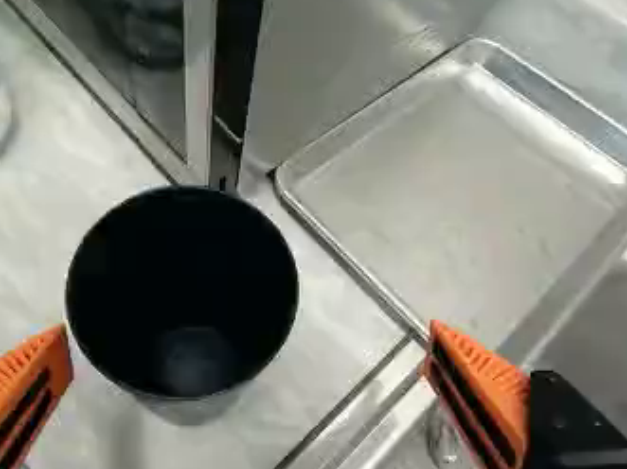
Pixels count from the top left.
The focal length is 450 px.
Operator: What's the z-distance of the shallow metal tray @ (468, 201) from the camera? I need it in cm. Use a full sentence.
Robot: The distance between the camera and the shallow metal tray @ (468, 201) comes out to 41.1 cm.
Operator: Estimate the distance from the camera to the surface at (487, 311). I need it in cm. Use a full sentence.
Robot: The surface at (487, 311) sits 35.8 cm from the camera.
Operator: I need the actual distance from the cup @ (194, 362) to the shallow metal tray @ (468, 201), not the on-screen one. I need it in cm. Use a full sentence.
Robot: The estimated distance from the shallow metal tray @ (468, 201) to the cup @ (194, 362) is 27.1 cm.
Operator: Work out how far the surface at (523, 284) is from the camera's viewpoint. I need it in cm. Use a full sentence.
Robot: The surface at (523, 284) is at a depth of 37.9 cm.
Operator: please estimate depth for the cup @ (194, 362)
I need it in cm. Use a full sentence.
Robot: The distance between the lens and the cup @ (194, 362) is 27.2 cm.
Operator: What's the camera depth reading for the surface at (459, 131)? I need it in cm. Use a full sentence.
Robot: Seen from the camera, the surface at (459, 131) lies at a depth of 45.0 cm.
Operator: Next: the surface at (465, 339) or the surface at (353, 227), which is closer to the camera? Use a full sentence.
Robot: In the comparison between the surface at (465, 339) and the surface at (353, 227), the closer to the camera is the surface at (465, 339).
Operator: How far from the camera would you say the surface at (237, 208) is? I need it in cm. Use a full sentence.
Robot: From where the picture was taken, the surface at (237, 208) is about 20.6 cm away.
